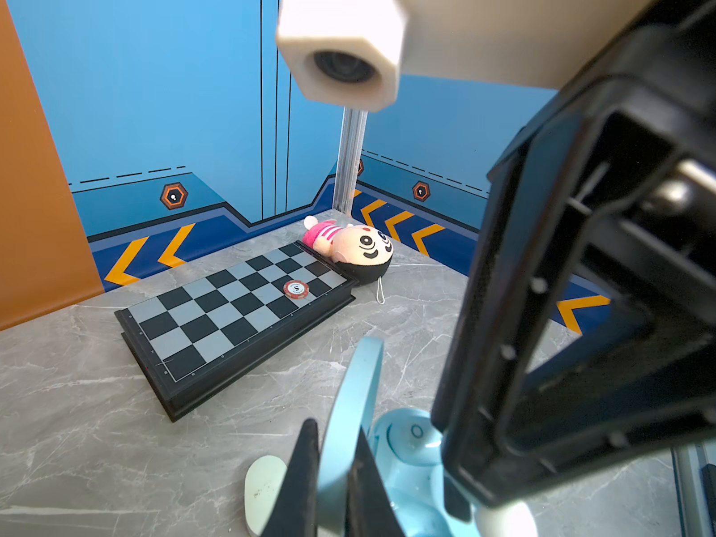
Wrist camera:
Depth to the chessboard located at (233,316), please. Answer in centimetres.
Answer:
40 centimetres.
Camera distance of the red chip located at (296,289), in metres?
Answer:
0.46 metres.
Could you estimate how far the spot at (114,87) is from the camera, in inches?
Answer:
15 inches.
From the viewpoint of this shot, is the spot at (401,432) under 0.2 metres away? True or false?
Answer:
True.
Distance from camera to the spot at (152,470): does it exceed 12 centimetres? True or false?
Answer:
True.
